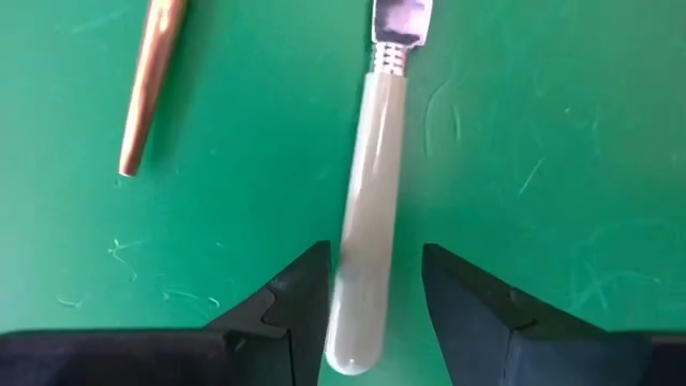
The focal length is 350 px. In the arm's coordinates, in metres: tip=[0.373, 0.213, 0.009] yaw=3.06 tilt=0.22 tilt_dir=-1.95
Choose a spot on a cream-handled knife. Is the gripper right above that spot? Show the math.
Cream-handled knife: pixel (369, 236)
Spot straight below the gripper: (378, 256)
Error right in the image: about -0.003 m
Error up in the image: about 0.007 m
Image right, in the arm's axes = (cos(yaw), sin(yaw)) = (cos(3.06), sin(3.06)) = (-0.997, 0.082)
Image up, in the arm's axes = (-sin(yaw), cos(yaw)) = (-0.082, -0.997)
Move = error right * image right + error up * image up = -0.003 * (-0.997, 0.082) + 0.007 * (-0.082, -0.997) = (0.002, -0.007) m
New position = tip + move = (0.373, 0.213) + (0.002, -0.007) = (0.375, 0.206) m
Distance to move = sqrt(0.002^2 + (-0.007)^2) = 0.007 m
Lined up (within 0.02 m)? 0.007 < 0.02, so yes
